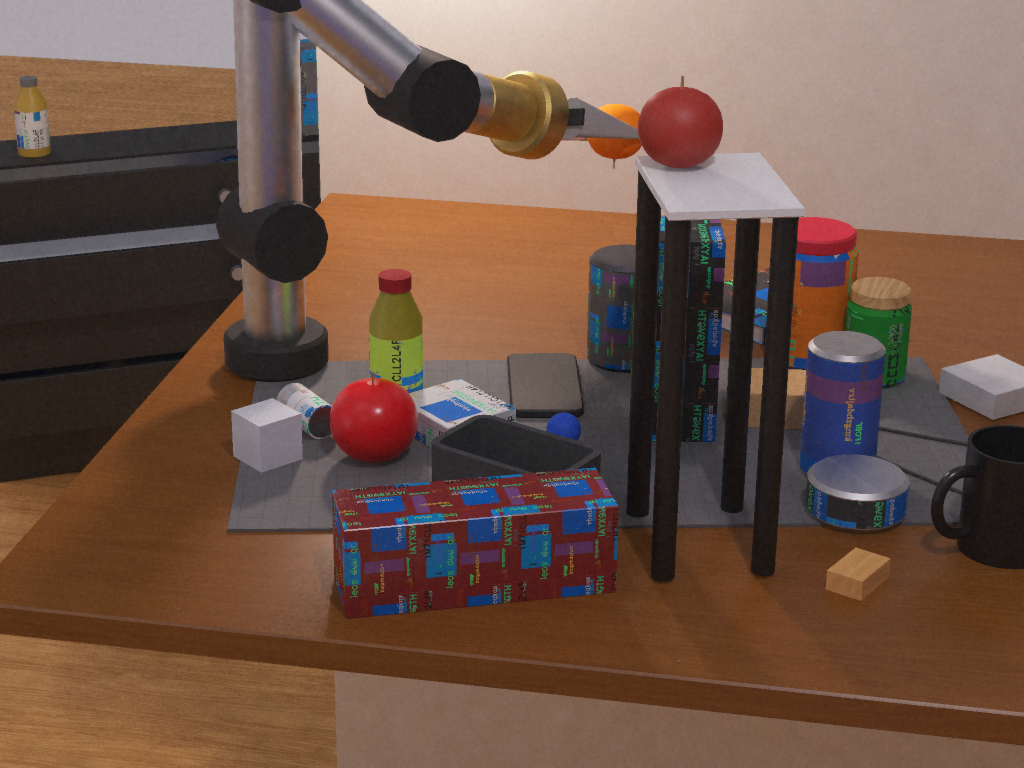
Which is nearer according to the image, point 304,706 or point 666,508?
point 666,508

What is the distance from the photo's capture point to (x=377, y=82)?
73.93 inches

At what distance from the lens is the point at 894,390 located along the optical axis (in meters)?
1.961

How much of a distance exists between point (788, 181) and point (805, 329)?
471 millimetres

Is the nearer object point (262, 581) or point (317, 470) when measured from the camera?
point (262, 581)

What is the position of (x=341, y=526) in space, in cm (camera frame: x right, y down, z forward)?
(-12.9, 10.8, 153.8)

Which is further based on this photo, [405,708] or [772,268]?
[405,708]

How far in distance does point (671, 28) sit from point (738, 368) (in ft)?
2.642

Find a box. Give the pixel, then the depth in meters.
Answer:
(986,386), 1.905 meters

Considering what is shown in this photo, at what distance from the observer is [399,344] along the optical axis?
1.852 meters

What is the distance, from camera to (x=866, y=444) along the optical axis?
1753mm

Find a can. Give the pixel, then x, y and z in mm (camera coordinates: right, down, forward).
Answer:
(841,396), at (280, 11, 1730)

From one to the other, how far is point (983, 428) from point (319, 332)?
66.7 centimetres

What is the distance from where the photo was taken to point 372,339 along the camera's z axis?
1.861 meters

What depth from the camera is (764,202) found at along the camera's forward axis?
150.0cm

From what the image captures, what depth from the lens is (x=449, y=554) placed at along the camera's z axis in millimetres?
1549

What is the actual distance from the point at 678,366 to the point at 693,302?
269mm

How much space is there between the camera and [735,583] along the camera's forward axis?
5.282 ft

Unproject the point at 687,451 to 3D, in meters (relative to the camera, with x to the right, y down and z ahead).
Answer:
(0.158, 0.061, 1.829)
